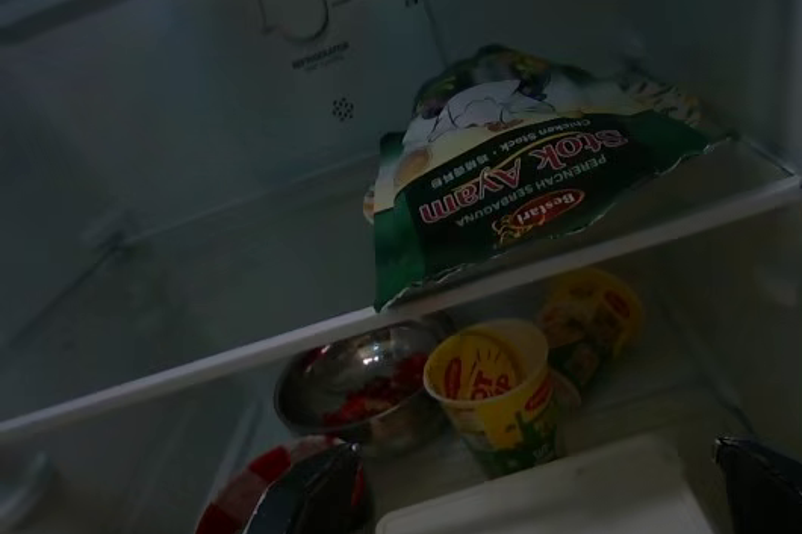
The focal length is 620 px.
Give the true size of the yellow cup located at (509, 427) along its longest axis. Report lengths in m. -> 0.107 m
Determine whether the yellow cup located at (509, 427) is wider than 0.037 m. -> yep
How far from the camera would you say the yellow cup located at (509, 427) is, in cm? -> 40.5 cm
